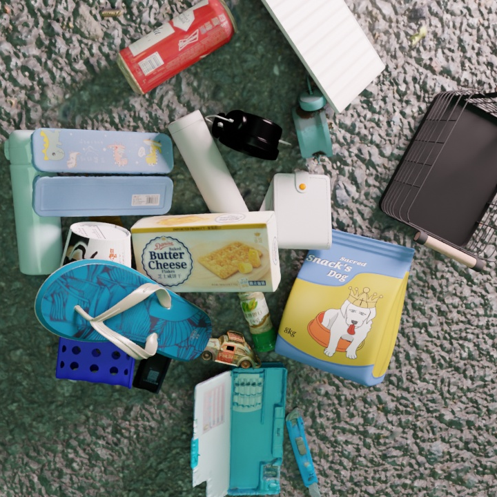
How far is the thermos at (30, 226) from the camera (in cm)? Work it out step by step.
Edge pixels: (25, 129), (44, 275)
Actual span parallel to the image plane ≈ 21.4 cm
Span in pixels = √((44 - 25)² + (275 - 129)²) = 147 px
Focal length ≈ 630 px
Depth = focal length · actual span / span in pixels = 630 · 21.4 / 147 = 91.7 cm
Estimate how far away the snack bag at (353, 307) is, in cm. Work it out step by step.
Edge pixels: (365, 237), (327, 371)
Actual span parallel to the image plane ≈ 20.9 cm
Span in pixels = √((365 - 327)² + (371 - 237)²) = 139 px
Depth = focal length · actual span / span in pixels = 630 · 20.9 / 139 = 94.7 cm
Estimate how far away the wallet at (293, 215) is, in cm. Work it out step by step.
Edge pixels: (296, 171), (296, 249)
Actual span parallel to the image plane ≈ 11.6 cm
Span in pixels = 249 - 171 = 78 px
Depth = focal length · actual span / span in pixels = 630 · 11.6 / 78 = 93.7 cm
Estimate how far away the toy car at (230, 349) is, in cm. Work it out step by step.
Edge pixels: (202, 352), (260, 364)
Actual span parallel to the image plane ≈ 9.5 cm
Span in pixels = √((260 - 202)² + (364 - 352)²) = 59 px
Depth = focal length · actual span / span in pixels = 630 · 9.5 / 59 = 101.4 cm
